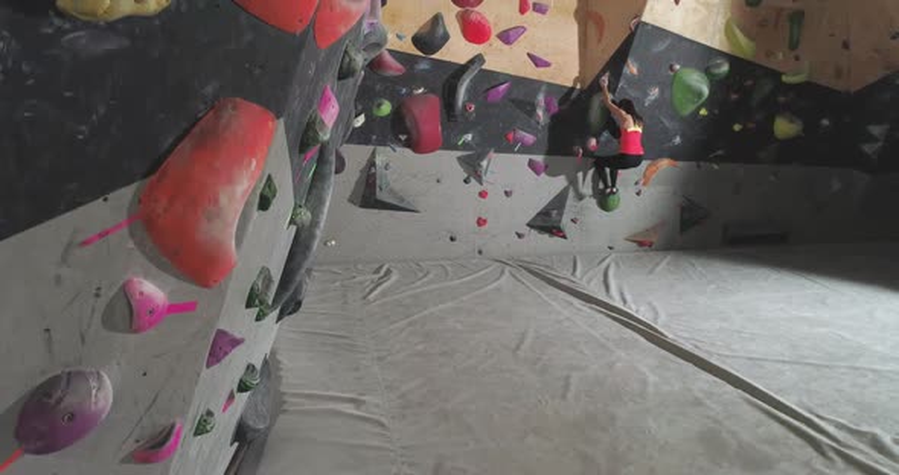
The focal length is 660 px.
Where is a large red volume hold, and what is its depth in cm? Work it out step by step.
Pixel: (207, 189)
Edges: (177, 268), (243, 99)
Apparent span = sqrt((243 - 177)^2 + (268 - 99)^2) = 181 px
Physical span: about 61.0 cm
Distance = focal length * physical span / apparent span = 660 * 61.0 / 181 = 222.4 cm
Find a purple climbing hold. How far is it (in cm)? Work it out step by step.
Pixel: (63, 411)
Edges: (19, 443), (108, 378)
Apparent span = sqrt((108 - 19)^2 + (443 - 378)^2) = 110 px
Physical span: about 36.2 cm
Distance = focal length * physical span / apparent span = 660 * 36.2 / 110 = 217.2 cm
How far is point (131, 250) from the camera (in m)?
2.197
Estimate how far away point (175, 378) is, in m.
2.396
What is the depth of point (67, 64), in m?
1.995
